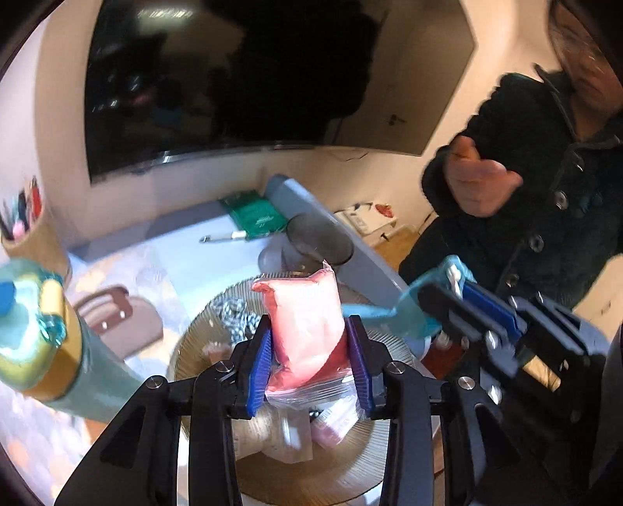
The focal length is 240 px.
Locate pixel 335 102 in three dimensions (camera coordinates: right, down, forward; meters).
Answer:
(0.042, -0.250, 0.319)

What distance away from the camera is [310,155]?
540mm

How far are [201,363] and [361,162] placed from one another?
726 mm

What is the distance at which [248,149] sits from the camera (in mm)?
286

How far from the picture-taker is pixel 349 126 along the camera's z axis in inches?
15.27

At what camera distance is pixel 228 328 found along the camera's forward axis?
22.9 centimetres

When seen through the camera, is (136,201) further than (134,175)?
Yes

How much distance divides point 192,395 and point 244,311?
7.10 inches

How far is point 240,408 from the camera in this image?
0.206ft

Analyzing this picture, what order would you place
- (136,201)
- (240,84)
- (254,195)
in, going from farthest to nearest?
(254,195) → (136,201) → (240,84)

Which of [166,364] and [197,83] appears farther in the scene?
[166,364]

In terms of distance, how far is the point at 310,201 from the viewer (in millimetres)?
415

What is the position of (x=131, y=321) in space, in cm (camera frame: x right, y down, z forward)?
(-17.8, 6.1, 18.7)

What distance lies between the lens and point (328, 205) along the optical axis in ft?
2.663

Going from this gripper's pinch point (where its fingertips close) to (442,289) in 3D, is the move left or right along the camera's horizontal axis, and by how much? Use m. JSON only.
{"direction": "right", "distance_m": 0.069}

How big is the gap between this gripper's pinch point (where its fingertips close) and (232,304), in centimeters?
13.6

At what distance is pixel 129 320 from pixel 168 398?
0.181 metres

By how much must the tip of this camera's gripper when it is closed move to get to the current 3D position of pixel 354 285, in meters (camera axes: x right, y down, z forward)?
(0.078, 0.009, 0.278)

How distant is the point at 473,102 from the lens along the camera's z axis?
0.976 m

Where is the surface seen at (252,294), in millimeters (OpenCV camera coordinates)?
(-67, 40, 278)

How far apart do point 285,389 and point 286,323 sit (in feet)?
0.121

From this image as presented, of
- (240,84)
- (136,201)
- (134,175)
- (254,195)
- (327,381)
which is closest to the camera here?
(327,381)

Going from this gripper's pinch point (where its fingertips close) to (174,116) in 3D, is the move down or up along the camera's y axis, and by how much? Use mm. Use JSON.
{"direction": "up", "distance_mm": 179}

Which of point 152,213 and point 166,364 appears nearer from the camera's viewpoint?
point 166,364

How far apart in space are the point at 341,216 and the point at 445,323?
804 mm

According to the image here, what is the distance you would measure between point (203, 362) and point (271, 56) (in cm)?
34.1

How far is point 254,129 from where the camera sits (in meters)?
0.266
